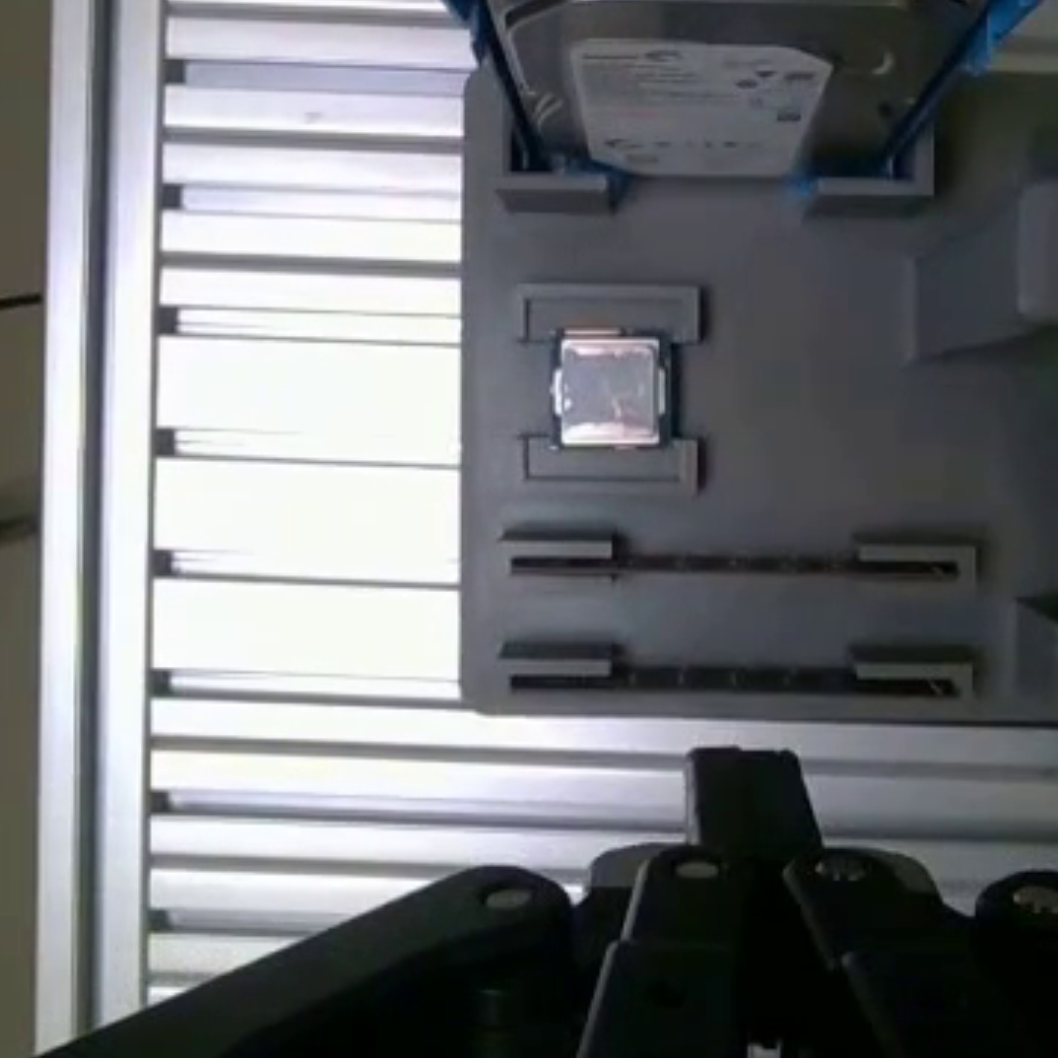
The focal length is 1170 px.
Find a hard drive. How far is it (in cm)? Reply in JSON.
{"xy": [731, 72], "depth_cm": 26.3}
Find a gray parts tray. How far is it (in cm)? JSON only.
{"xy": [840, 394], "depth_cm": 36.8}
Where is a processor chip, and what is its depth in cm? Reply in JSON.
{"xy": [610, 388], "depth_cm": 35.6}
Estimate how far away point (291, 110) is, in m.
0.371
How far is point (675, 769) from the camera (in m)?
0.382
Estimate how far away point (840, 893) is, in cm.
11.3
